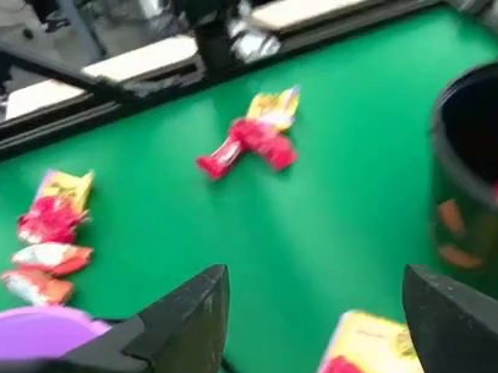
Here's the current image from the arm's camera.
What is the remaining forward travel for the fingers to reach the shiny red crinkled candy wrapper @ [50, 221]? The shiny red crinkled candy wrapper @ [50, 221]: 12.0 inches.
How far sideways must you move the gripper to be aligned with the shiny red crinkled candy wrapper @ [50, 221]? 10.2 inches to the left or so.
